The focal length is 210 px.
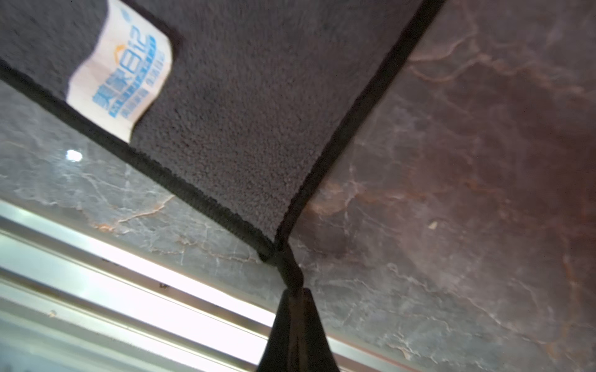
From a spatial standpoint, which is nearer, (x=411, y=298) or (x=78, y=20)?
(x=78, y=20)

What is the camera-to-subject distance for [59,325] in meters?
0.12

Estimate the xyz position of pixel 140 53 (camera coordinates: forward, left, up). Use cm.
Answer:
(7.5, 5.5, 4.4)

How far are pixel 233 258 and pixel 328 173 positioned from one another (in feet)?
0.21

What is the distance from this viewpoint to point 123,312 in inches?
4.62

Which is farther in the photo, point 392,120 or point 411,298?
point 411,298

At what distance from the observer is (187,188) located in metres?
0.09

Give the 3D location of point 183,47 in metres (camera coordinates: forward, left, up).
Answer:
(0.076, 0.041, 0.046)

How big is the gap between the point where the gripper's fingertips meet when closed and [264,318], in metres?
0.04

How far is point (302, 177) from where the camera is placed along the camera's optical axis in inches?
3.68

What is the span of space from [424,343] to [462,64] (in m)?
0.14

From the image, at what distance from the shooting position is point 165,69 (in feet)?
0.25

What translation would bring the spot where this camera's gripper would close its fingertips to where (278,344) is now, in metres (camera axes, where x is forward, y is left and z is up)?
(-0.031, 0.005, 0.004)

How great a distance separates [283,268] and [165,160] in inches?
2.79

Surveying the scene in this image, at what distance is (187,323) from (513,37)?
19.8 cm

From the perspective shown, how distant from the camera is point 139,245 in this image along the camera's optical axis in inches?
4.15

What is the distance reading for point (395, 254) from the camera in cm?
10.7

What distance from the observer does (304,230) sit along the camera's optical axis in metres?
0.10

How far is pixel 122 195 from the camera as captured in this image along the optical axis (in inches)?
3.85

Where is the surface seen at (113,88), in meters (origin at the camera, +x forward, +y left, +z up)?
(0.079, 0.069, 0.034)

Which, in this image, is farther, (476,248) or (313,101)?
(476,248)

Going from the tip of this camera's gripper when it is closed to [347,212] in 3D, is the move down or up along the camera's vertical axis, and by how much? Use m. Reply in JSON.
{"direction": "up", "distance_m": 0.037}

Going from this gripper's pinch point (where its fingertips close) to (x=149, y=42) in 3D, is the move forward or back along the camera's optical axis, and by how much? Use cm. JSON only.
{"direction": "back", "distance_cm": 2.1}

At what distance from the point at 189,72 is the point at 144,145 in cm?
3.5

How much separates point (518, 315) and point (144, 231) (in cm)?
20.8
